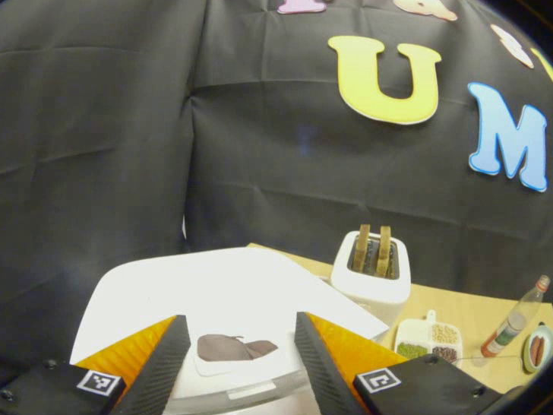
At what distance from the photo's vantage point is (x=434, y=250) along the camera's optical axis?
1.746 ft

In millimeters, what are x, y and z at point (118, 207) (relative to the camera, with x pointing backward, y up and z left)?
(-518, 4, 398)

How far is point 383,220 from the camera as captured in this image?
1.880 feet

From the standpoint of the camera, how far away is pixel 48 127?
0.316m

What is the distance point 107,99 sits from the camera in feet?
1.379

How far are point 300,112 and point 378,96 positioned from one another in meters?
0.208

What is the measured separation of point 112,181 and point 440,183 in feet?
2.624

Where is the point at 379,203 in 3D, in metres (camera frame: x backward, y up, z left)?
(-0.566, 0.013, -0.258)

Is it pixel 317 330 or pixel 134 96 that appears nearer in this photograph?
pixel 317 330

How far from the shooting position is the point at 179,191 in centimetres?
68.6

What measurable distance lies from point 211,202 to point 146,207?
8.70 inches

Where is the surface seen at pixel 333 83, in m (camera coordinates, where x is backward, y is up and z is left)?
(-0.526, 0.352, -0.154)

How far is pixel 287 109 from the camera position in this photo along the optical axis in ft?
1.927

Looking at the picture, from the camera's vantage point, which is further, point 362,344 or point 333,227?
point 333,227

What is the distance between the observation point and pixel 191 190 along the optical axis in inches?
30.82

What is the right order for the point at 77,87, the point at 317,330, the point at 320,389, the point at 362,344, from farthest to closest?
the point at 77,87 → the point at 317,330 → the point at 362,344 → the point at 320,389

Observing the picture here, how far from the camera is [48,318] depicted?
34.8cm

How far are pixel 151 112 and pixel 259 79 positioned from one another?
314 mm

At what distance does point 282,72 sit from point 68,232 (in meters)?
0.714

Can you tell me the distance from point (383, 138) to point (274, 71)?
0.347m

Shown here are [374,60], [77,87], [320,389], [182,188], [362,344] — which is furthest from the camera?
[182,188]

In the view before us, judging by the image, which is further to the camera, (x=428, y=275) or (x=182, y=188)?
(x=182, y=188)

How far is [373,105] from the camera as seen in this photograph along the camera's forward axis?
505mm
